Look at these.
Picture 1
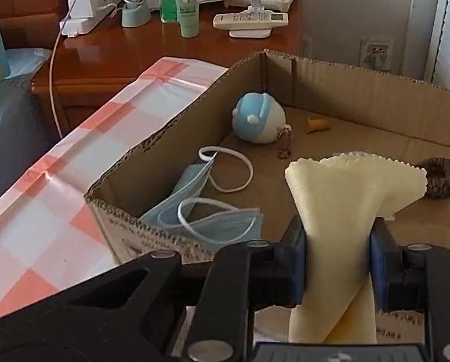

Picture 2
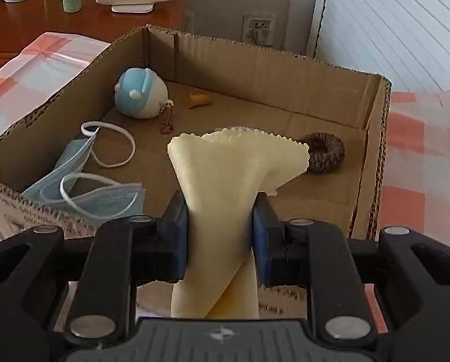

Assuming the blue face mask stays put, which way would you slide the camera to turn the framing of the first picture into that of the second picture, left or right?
right
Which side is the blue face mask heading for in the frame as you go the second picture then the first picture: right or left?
right
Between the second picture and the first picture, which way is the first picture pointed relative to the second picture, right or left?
left
